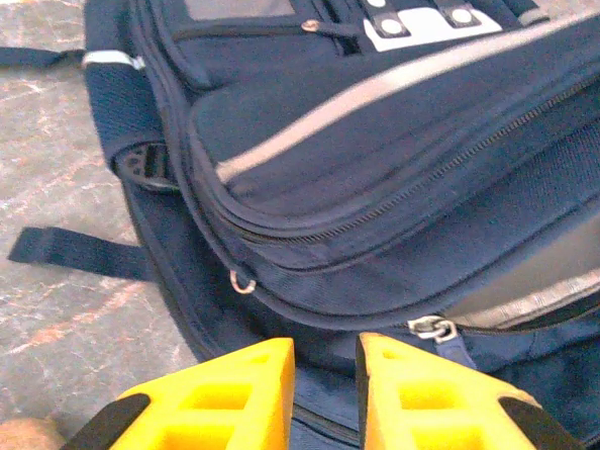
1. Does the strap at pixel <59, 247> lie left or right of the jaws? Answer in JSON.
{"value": "left"}
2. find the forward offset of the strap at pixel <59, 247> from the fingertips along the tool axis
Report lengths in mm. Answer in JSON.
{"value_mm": 161}
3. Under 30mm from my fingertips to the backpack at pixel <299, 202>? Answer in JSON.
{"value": false}
